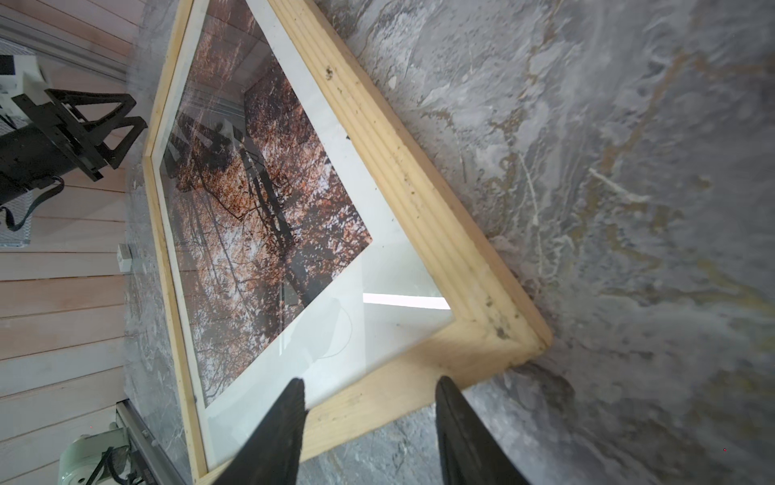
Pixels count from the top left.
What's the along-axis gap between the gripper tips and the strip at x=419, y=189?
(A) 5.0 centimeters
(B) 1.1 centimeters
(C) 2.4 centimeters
(A) 5.0 centimeters
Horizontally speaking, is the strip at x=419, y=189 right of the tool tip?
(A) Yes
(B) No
(A) Yes
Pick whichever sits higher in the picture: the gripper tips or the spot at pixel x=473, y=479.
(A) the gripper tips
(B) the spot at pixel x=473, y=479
(A) the gripper tips
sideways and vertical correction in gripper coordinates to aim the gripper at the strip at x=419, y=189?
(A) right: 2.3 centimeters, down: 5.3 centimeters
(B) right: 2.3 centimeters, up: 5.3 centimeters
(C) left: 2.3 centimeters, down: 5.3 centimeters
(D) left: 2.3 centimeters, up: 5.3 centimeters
(B) right: 2.3 centimeters, up: 5.3 centimeters
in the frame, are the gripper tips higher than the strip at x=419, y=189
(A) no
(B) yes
(A) no
